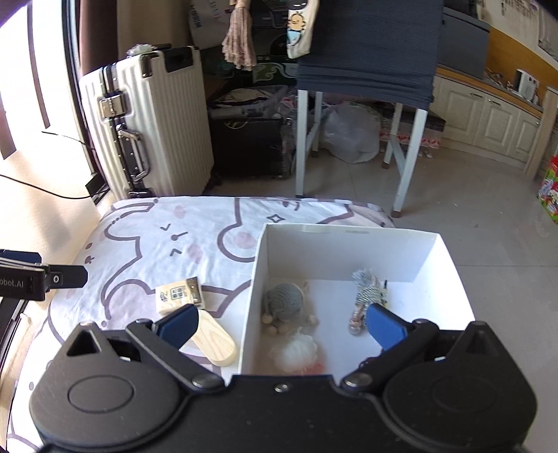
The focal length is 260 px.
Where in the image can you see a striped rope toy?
(368, 291)

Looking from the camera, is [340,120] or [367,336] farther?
[340,120]

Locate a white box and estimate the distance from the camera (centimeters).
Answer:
(349, 249), 37.1 centimeters

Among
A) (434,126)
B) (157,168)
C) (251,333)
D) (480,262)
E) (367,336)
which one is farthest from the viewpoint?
(434,126)

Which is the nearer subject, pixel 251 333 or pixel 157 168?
pixel 251 333

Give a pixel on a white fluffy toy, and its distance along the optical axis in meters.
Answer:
(296, 350), 0.285 meters

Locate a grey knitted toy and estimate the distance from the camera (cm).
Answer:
(284, 301), 33.6 cm

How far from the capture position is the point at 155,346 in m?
0.066

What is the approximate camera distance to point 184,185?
26.29 inches

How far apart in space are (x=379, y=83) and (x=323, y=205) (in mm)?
355

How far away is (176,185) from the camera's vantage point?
0.622 metres

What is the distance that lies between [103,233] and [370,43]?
30.85 inches

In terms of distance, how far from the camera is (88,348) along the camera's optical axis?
0.213ft

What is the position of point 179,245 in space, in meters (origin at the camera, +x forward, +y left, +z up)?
(0.478, 0.204, -0.008)

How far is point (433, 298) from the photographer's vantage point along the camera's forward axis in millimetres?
338

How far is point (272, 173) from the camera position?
94.0 cm

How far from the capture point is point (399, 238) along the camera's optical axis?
353mm

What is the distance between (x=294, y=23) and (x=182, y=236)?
0.571 metres

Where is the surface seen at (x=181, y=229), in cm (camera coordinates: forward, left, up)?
(51.0, 21.4, 2.5)

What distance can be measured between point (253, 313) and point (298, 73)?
599mm

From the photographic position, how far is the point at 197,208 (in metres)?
0.553
